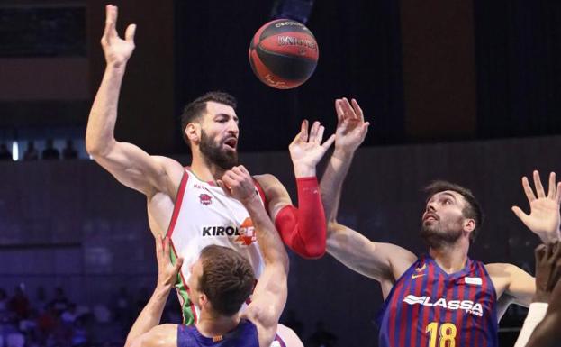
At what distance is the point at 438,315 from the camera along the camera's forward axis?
5.02m

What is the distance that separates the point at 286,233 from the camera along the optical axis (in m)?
4.40

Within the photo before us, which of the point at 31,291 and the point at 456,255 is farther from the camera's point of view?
the point at 31,291

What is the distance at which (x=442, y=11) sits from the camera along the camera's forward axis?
14.2 metres

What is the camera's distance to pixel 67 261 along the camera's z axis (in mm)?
13648

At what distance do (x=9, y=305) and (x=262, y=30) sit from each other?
854 centimetres

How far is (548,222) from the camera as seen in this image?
396 cm

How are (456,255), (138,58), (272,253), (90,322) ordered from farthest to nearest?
(138,58)
(90,322)
(456,255)
(272,253)

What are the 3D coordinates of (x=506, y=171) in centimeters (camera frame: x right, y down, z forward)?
(332, -3, 1330)

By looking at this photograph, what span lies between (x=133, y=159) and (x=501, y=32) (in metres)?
10.5

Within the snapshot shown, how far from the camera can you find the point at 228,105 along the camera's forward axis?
4703 mm

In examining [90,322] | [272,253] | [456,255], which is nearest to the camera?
[272,253]

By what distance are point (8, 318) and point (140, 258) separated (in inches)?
95.1

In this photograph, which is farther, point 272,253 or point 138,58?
point 138,58

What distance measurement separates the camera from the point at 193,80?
46.6ft

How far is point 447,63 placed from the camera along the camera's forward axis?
1409 cm

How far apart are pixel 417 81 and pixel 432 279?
929cm

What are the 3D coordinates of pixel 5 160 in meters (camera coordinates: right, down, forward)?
(-4.22, -0.19, 13.92)

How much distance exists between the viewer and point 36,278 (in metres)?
13.5

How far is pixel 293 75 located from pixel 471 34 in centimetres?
963

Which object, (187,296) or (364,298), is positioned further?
(364,298)

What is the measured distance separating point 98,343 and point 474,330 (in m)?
7.89

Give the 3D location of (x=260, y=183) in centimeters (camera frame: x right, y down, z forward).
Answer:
(-10, 5, 471)
